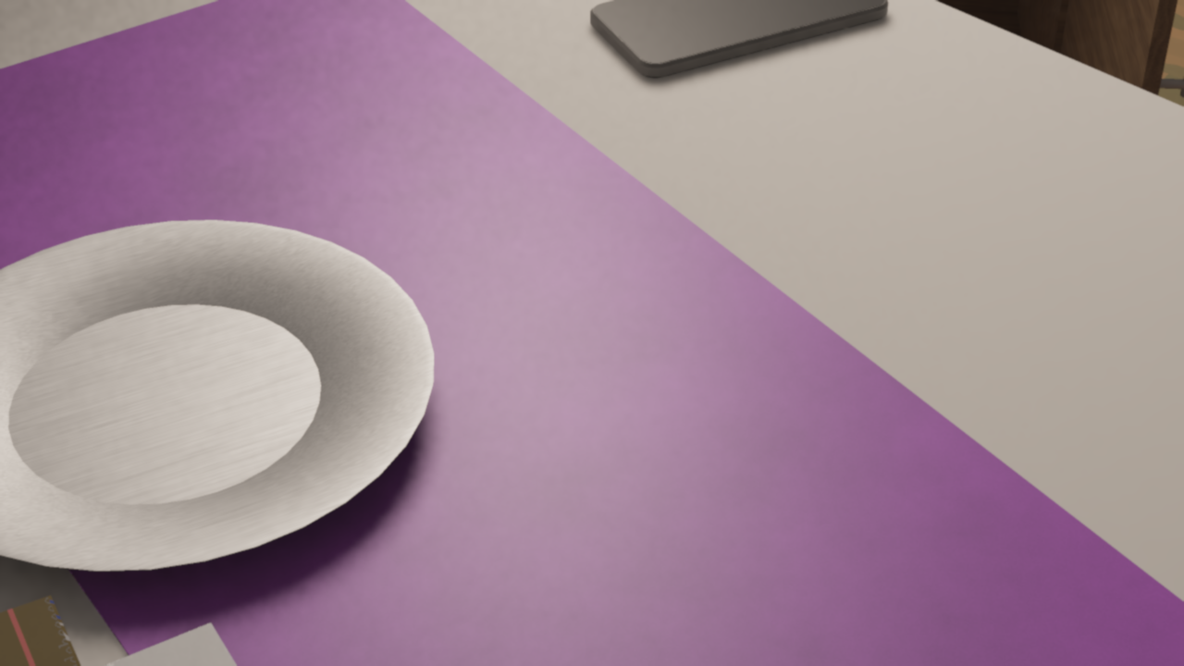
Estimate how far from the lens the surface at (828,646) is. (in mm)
Depth: 681 millimeters.
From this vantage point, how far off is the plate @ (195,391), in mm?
Its depth is about 781 millimeters.
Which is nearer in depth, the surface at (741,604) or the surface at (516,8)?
The surface at (741,604) is closer.
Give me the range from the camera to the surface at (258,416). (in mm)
769 millimeters, roughly.
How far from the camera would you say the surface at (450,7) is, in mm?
Roughly 1032 millimeters from the viewpoint.
